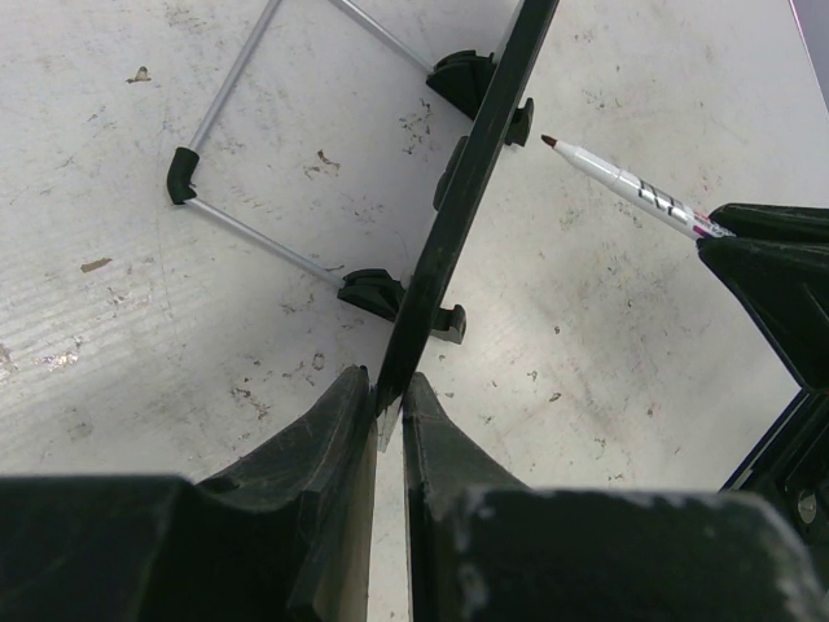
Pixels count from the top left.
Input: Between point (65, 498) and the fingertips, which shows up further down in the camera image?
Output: Point (65, 498) is further down in the camera image.
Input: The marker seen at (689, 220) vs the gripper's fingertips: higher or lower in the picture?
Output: The marker seen at (689, 220) is higher in the picture.
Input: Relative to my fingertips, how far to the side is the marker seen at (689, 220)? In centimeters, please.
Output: Estimate: 12.1cm to the right.
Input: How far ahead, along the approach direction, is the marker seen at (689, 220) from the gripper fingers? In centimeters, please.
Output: 9.7cm along the approach axis.
